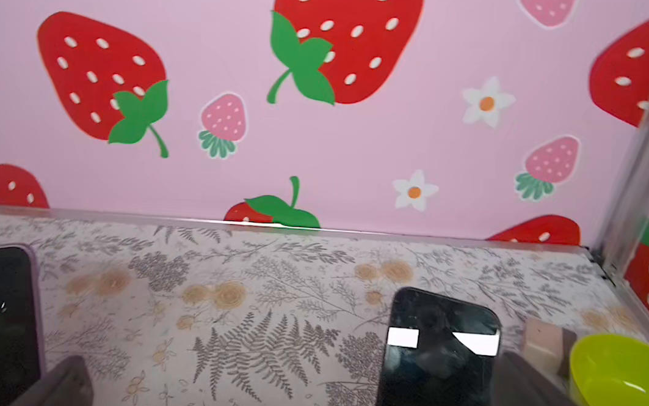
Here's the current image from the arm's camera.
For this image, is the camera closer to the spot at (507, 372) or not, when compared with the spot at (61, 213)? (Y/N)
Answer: Y
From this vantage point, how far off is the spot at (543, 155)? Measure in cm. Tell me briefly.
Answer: The camera is 57 centimeters from the spot at (543, 155).
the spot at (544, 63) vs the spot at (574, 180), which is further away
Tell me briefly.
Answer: The spot at (574, 180), I'd say.
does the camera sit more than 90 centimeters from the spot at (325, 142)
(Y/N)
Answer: N
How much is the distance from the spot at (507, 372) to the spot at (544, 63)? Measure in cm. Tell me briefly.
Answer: ~51 centimeters
